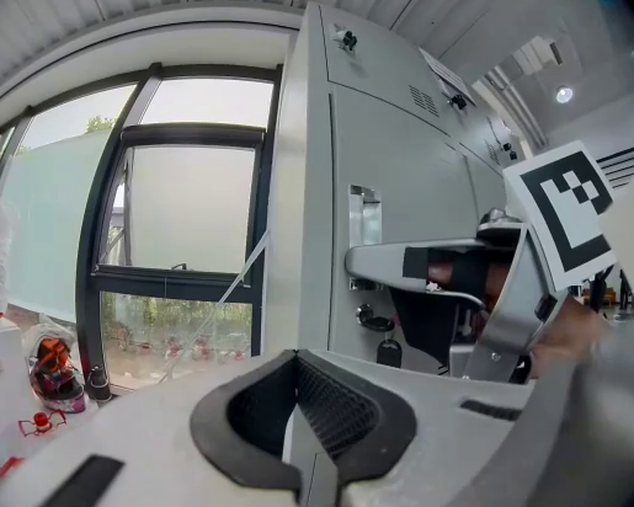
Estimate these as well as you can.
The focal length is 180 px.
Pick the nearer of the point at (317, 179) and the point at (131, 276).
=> the point at (317, 179)
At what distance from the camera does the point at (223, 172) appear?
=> 0.905 m
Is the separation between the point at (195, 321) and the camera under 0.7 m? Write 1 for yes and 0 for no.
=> 0
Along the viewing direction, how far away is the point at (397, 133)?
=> 0.236 m
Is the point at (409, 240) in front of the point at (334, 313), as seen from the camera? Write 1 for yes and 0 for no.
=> 0
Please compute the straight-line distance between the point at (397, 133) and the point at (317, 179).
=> 0.160 m
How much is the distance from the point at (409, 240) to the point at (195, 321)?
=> 1.253 m
